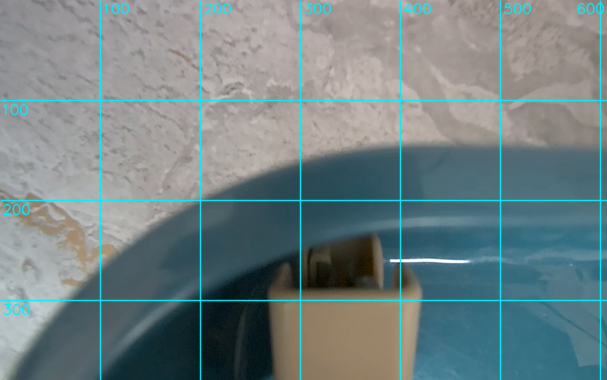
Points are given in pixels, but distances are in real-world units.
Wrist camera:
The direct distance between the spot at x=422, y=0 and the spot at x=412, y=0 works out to 0.3 centimetres.
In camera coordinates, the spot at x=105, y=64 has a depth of 10.1 centimetres.
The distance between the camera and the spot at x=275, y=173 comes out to 9.9 centimetres.
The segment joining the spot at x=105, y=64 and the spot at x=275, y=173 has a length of 5.8 centimetres.
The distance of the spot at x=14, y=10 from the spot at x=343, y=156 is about 10.2 centimetres.
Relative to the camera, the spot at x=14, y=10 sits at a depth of 10.2 centimetres.
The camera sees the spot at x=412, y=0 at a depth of 9.1 centimetres.
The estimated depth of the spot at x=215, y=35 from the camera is 9.7 centimetres.
